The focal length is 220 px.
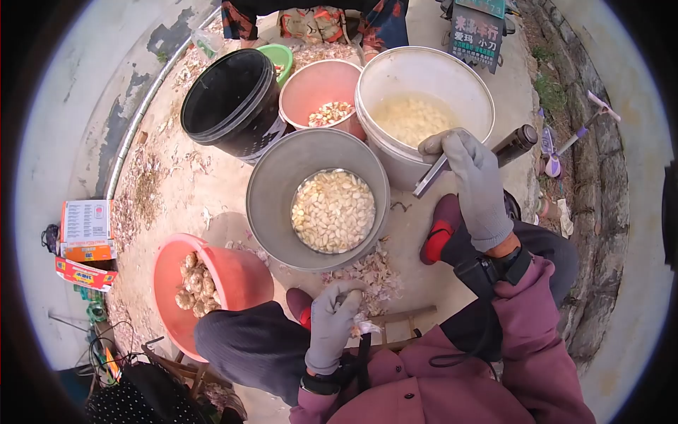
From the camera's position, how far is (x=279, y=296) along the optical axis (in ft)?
2.39

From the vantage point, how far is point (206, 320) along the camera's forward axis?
255mm

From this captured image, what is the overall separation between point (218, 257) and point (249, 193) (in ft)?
0.64

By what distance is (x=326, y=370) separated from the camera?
262 mm

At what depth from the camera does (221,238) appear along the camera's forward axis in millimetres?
781

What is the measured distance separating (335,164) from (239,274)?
415 millimetres

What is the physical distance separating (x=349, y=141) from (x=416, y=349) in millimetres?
446

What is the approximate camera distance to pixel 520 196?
66.8 cm

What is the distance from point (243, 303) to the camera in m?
0.51

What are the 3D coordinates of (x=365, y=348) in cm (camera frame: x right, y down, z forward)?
(3.9, 28.8, 41.2)

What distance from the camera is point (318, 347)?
271mm

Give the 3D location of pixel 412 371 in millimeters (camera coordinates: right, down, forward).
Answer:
(110, 263, 289)

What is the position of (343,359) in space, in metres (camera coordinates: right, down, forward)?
(-0.007, 0.238, 0.308)

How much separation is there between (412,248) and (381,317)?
0.25 m

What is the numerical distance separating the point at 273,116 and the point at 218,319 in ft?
1.74

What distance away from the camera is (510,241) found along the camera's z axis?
0.626ft

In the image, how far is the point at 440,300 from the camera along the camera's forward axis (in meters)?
0.65
